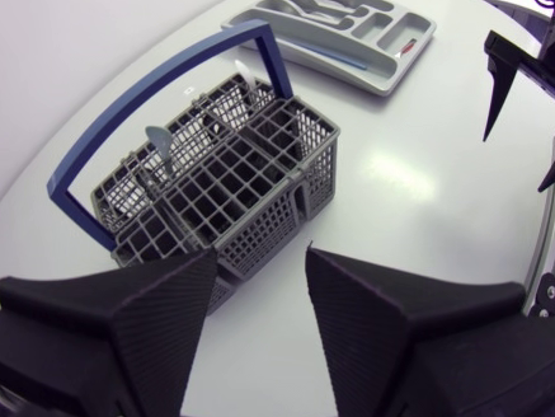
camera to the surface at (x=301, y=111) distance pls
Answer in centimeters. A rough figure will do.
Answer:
26 centimeters from the camera.
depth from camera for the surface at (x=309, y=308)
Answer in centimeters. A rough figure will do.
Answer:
I'd say 29 centimeters.
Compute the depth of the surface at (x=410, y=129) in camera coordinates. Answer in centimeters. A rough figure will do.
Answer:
Close to 37 centimeters.
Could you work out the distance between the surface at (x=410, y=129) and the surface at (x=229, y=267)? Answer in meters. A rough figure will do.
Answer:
It comes to 0.31 meters.
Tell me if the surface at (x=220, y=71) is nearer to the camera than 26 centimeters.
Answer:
No.
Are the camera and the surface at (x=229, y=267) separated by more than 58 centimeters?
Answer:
No.
